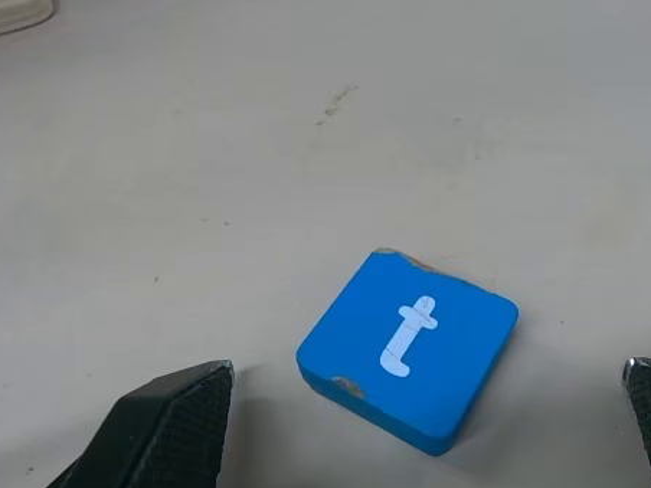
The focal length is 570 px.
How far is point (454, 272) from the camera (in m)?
0.124
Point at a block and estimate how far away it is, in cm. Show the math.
Pixel: (403, 350)
Edge pixels: (331, 305), (483, 384)
Apparent size = √((483 − 331)² + (384 − 305)²) = 171 px
Physical size ≈ 3.1 cm
Distance from the camera = focal length × physical size ÷ apparent size = 570 × 3.1 ÷ 171 = 10.3 cm
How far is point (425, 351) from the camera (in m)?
0.101
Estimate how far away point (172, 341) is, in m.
0.118
